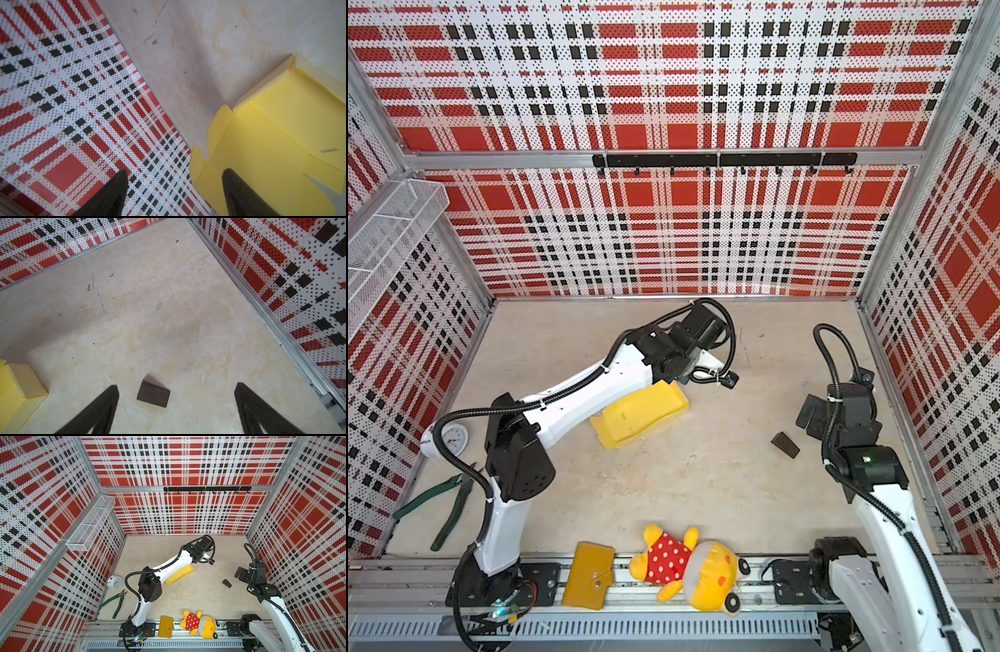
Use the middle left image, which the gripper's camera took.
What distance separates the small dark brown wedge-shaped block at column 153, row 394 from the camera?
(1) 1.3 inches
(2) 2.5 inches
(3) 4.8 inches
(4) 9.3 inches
4
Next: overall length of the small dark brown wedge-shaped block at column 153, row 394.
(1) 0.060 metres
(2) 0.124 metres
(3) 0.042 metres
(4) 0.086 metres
1
